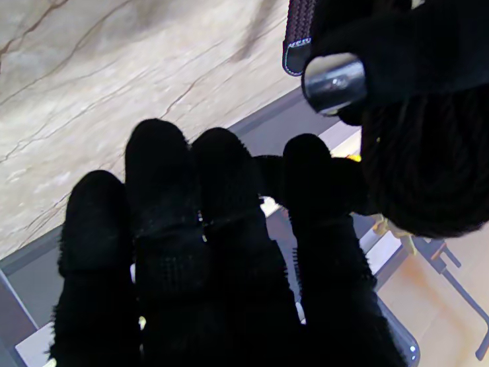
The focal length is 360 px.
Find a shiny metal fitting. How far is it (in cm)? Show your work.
Location: (333, 77)
Edges: (329, 55), (338, 109)
Apparent size = √((338 - 329)² + (109 - 55)²) = 55 px
Real size ≈ 1.4 cm
Distance = focal length × real size / apparent size = 360 × 1.4 / 55 = 9.2 cm
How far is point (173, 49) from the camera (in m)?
0.257
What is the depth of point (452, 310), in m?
0.492
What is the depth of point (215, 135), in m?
0.108
